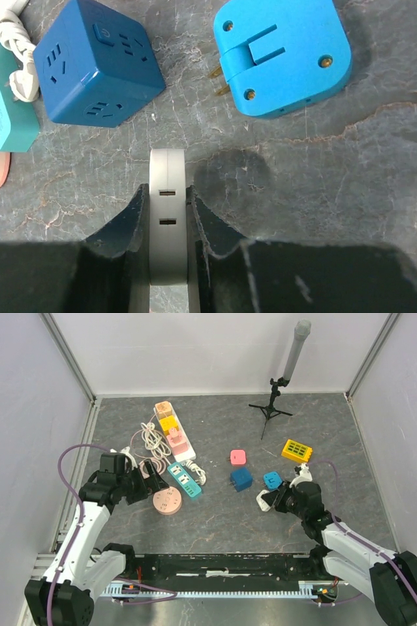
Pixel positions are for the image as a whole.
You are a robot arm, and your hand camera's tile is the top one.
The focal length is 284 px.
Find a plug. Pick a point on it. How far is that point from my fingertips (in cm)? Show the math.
Where the fingertips would meet: pixel (170, 190), depth ≈ 15.0 cm
Plug: pixel (167, 167), depth ≈ 12.9 cm
Forward = object depth − fingertip depth = 12.9 − 15.0 = -2.1 cm
Right of the fingertips ≈ -0.1 cm
Down from the fingertips ≈ -1.3 cm
Straight-line distance = √(forward² + right² + down²) = √((-2.1)² + (-0.1)² + (-1.3)²) = 2.5 cm
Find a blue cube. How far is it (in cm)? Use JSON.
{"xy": [96, 62], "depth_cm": 15.5}
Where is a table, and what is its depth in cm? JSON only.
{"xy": [323, 170], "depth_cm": 14.0}
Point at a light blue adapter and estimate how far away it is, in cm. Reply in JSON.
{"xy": [283, 55], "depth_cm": 13.3}
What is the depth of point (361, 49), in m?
0.129
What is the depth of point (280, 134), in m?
0.152
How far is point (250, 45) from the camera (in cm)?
14.2
